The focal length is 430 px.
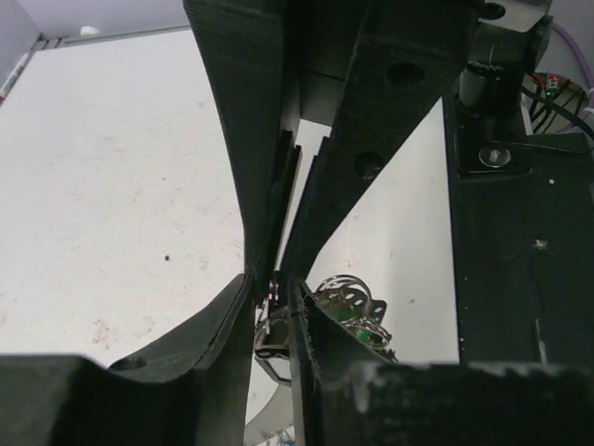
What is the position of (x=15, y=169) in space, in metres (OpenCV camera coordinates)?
(-0.415, -0.079, 0.617)

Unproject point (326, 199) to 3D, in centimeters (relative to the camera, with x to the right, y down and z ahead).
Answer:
(0.9, -0.7, 13.0)

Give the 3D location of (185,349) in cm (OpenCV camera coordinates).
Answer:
(-2.1, 2.4, 8.2)

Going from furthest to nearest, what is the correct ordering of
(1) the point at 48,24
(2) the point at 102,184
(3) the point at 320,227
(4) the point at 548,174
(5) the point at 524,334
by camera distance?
(1) the point at 48,24, (2) the point at 102,184, (4) the point at 548,174, (5) the point at 524,334, (3) the point at 320,227

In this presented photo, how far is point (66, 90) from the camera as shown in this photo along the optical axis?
2.283 feet

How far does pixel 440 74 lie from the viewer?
3.52 inches

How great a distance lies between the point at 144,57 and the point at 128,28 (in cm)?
16.0

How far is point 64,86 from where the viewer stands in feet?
2.310

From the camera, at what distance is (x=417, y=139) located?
49.3 centimetres

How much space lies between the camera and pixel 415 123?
0.105m

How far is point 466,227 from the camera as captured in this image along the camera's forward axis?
42.0 centimetres

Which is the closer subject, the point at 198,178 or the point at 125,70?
the point at 198,178

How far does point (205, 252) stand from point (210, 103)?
0.239 meters

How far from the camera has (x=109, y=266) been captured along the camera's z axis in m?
0.486

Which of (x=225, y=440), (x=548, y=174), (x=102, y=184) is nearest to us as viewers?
(x=225, y=440)

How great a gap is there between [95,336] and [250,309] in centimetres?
38.3

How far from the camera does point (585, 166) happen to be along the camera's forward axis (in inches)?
16.87

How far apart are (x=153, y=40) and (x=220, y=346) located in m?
0.754

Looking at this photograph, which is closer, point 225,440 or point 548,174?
point 225,440

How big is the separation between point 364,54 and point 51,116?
71.6cm

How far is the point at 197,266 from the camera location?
0.462 meters

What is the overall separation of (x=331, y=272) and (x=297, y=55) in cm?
32.6

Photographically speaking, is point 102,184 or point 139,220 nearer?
point 139,220
